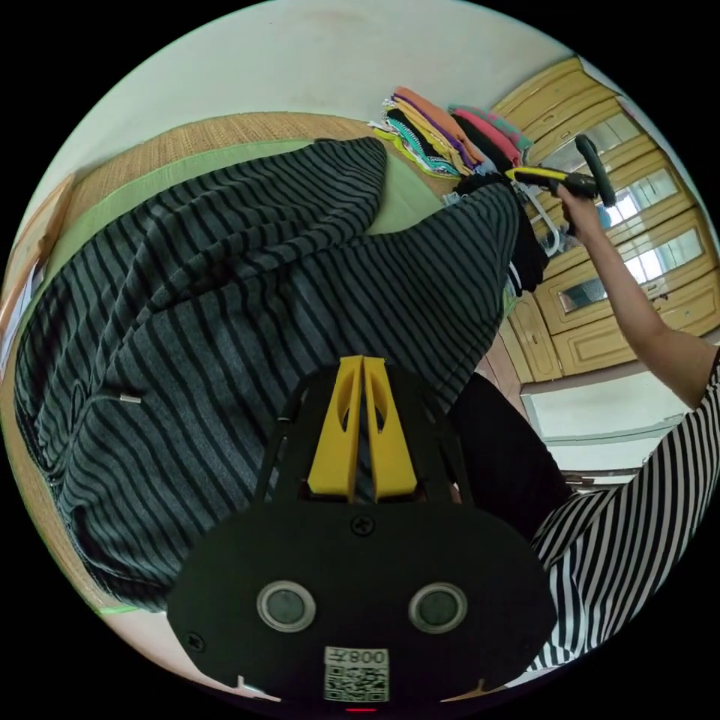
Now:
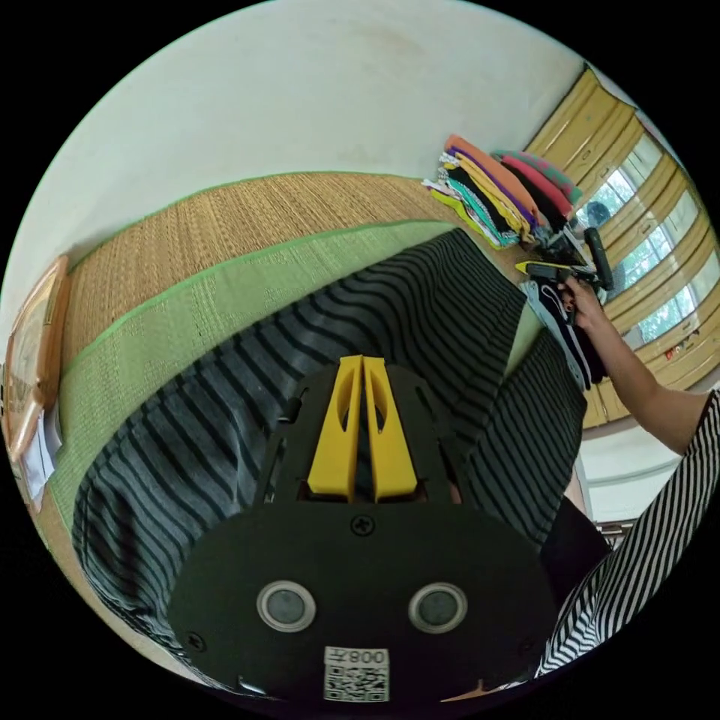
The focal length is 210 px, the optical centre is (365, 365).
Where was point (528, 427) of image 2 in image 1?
[418, 270]
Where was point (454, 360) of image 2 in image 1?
[333, 201]
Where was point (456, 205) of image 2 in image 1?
[394, 138]
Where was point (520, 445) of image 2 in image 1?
[405, 277]
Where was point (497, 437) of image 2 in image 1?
[373, 260]
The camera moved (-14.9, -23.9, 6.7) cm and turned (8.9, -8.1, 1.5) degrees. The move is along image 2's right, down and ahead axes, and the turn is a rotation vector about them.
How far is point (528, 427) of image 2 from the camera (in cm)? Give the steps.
Same point in image 1: (418, 270)
Lens distortion: too large to triangulate
Depth ≈ 30.7 cm
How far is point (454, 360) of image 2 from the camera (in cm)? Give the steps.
Same point in image 1: (333, 201)
Lens distortion: too large to triangulate
Depth ≈ 29.5 cm
